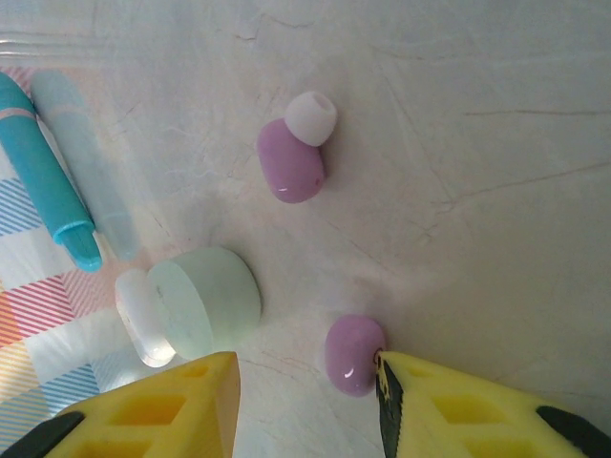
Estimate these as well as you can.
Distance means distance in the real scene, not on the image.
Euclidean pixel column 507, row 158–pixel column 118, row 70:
18.5 cm.
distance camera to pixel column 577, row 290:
6.2 cm.
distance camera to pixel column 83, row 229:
30.1 cm.
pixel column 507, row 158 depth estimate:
6.5 cm.
